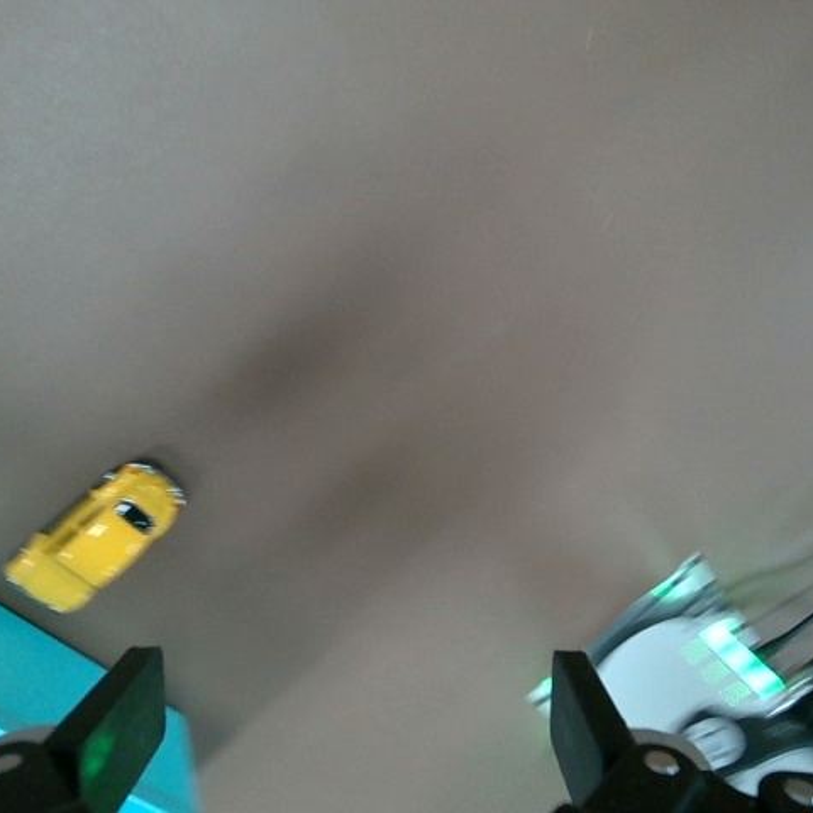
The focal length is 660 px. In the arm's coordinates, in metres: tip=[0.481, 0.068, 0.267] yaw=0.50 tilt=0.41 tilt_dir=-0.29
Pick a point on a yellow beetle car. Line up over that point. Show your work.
Yellow beetle car: pixel (75, 558)
Where the gripper would land: (254, 362)
Gap right in the picture: about -0.116 m
Gap up in the picture: about -0.095 m
Picture right, in the arm's axes = (cos(yaw), sin(yaw)) = (cos(0.50), sin(0.50)) = (0.878, 0.479)
Picture up, in the arm's axes = (-sin(yaw), cos(yaw)) = (-0.479, 0.878)
Move = gap right * picture right + gap up * picture up = -0.116 * (0.878, 0.479) + (-0.095) * (-0.479, 0.878) = (-0.056, -0.139) m
Goal = tip + move = (0.481, 0.068) + (-0.056, -0.139) = (0.425, -0.071) m
Length of the move = sqrt((-0.056)^2 + (-0.139)^2) = 0.150 m
Lined up before moving (within 0.02 m)? 0.150 >= 0.02, so no
